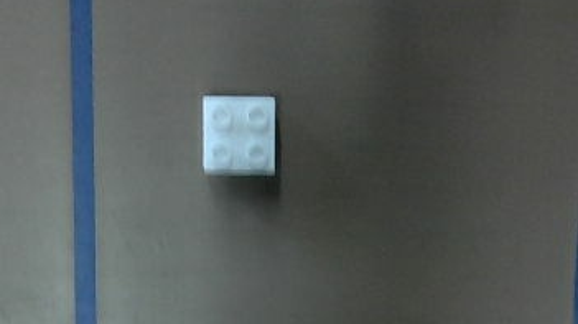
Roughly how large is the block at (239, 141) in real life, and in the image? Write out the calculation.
Physical span ≈ 3.5 cm
Edge pixels: (239, 96), (239, 175)
Apparent span = 175 - 96 = 79 px
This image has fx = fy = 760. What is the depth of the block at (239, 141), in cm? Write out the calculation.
Distance = focal length * physical span / apparent span = 760 * 3.5 / 79 = 33.7 cm
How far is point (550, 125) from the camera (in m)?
0.361
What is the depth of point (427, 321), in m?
0.375
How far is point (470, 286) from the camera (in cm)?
37.2
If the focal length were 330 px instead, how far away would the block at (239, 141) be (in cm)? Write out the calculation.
Distance = focal length * physical span / apparent span = 330 * 3.5 / 79 = 14.6 cm
